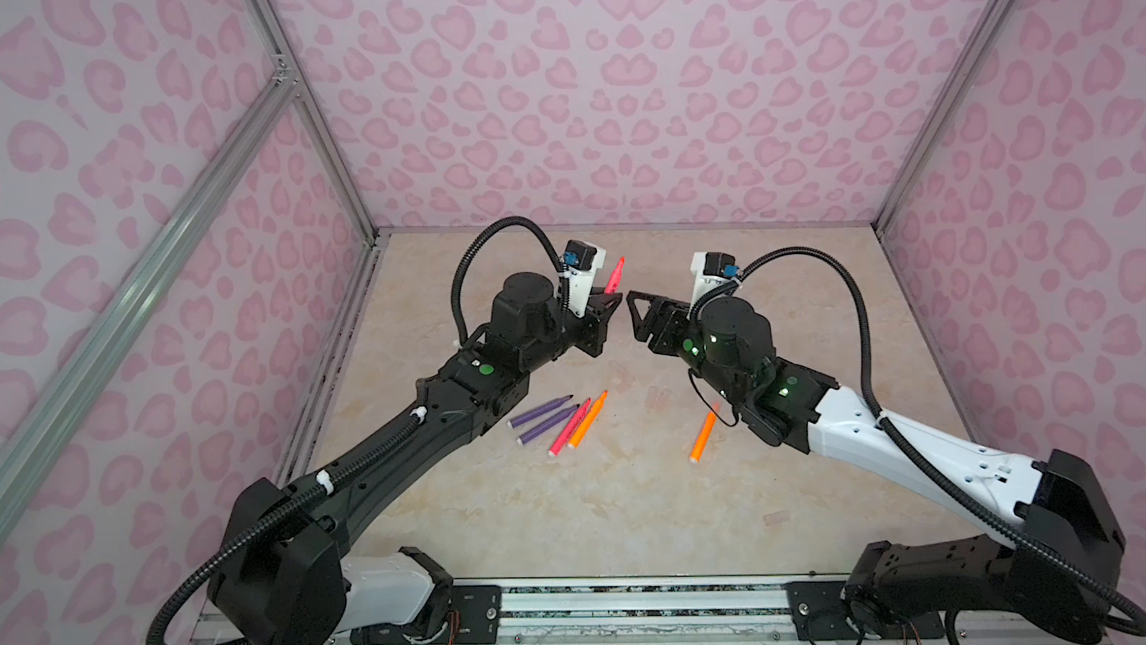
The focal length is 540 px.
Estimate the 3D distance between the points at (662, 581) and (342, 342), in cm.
73.9
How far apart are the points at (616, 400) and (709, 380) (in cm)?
35.9
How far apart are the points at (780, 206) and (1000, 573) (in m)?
0.872
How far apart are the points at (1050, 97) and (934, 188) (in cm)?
29.2
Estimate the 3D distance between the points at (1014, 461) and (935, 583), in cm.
19.2
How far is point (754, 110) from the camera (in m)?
1.046
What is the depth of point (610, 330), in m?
1.059
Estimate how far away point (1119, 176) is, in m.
0.714
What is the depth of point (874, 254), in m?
1.197
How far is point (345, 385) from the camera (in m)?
0.994
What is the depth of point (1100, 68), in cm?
74.0
